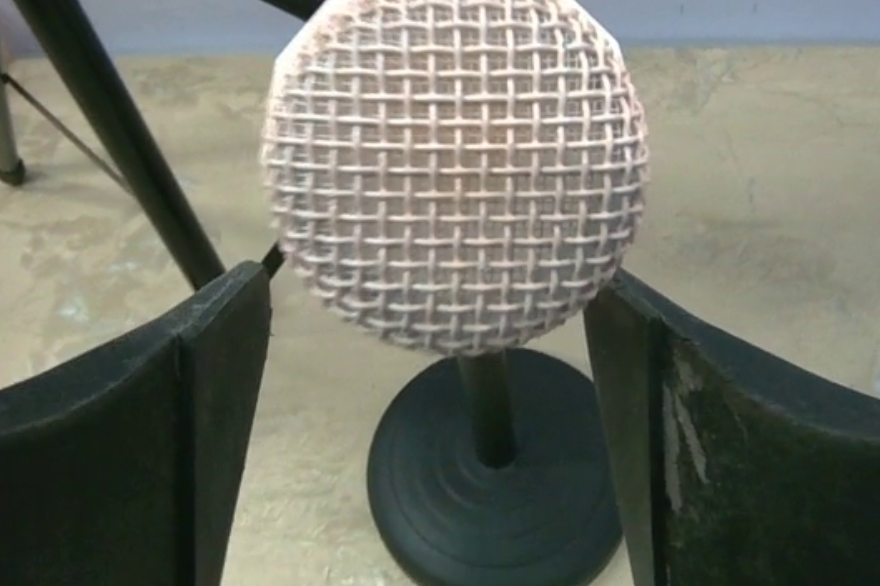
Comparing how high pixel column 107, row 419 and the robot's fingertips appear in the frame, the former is lower.
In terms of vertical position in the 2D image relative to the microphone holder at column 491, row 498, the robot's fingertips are further up.
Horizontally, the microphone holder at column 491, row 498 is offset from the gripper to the right.
